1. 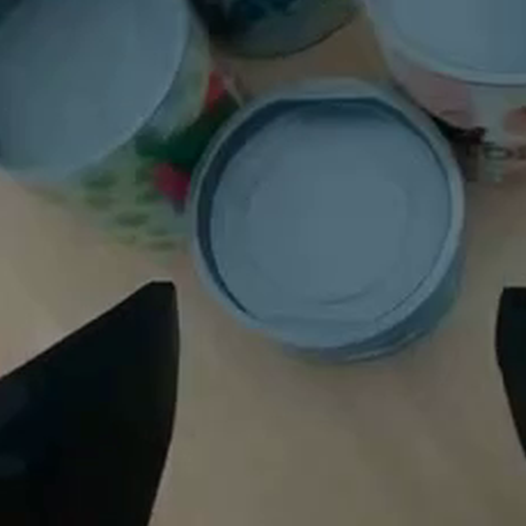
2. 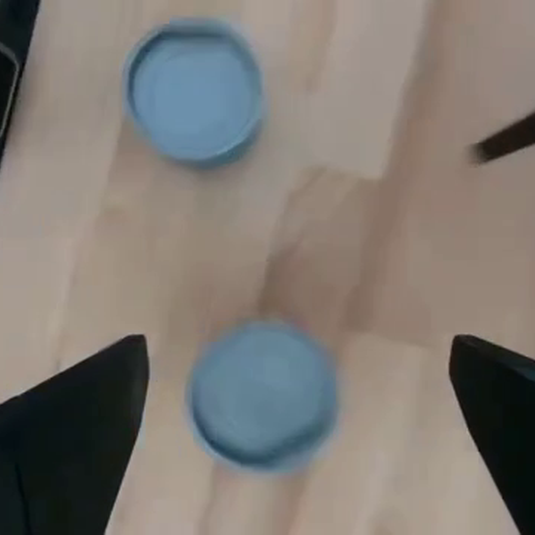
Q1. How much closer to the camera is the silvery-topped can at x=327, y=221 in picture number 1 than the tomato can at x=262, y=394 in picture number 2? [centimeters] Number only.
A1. 3.9

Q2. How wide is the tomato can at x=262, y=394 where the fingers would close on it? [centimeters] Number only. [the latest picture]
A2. 6.4

